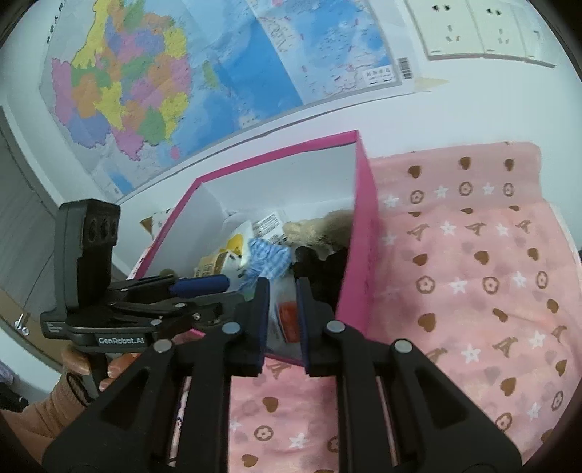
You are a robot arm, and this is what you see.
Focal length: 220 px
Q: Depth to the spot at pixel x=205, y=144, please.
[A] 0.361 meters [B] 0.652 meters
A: [A]
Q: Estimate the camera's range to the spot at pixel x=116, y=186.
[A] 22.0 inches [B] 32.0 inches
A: [A]
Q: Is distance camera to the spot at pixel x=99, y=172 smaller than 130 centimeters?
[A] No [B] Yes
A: [B]
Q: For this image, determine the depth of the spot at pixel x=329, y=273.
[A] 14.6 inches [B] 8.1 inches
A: [B]
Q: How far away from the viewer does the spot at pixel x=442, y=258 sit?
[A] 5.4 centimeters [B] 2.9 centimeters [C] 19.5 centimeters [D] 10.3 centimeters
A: [C]
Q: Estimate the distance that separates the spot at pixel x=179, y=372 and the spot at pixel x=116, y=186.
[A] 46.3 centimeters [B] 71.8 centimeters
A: [B]
